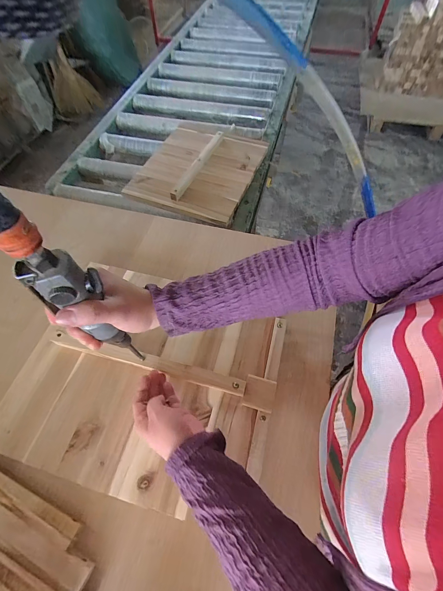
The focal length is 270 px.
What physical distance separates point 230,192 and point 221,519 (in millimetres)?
757

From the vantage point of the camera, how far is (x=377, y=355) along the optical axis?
0.26 metres

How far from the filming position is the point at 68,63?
1796 mm

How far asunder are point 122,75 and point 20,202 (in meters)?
2.16

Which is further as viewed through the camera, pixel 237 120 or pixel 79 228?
pixel 237 120

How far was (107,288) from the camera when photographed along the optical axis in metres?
0.27

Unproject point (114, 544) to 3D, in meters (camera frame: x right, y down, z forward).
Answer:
(-0.139, 0.325, 0.352)

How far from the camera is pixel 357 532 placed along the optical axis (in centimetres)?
19.5

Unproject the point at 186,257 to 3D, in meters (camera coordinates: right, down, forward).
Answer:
(-0.083, -0.090, 0.632)

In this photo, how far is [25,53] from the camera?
168.7cm

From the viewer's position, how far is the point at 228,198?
0.80m

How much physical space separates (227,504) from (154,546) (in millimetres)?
164

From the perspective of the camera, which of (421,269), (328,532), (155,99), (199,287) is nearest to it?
(421,269)

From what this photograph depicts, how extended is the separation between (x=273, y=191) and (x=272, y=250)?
171.5cm

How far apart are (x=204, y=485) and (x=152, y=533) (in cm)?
14.8

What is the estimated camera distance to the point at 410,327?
0.738ft

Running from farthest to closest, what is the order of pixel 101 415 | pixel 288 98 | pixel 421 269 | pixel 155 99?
pixel 288 98 > pixel 155 99 > pixel 101 415 > pixel 421 269

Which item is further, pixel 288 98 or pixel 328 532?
pixel 288 98

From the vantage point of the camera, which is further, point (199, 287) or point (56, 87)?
point (56, 87)

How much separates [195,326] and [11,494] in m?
0.35

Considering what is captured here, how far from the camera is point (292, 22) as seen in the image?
4.962ft

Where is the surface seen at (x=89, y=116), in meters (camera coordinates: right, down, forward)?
(-1.053, -1.427, 2.143)

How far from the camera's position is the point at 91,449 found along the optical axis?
394mm
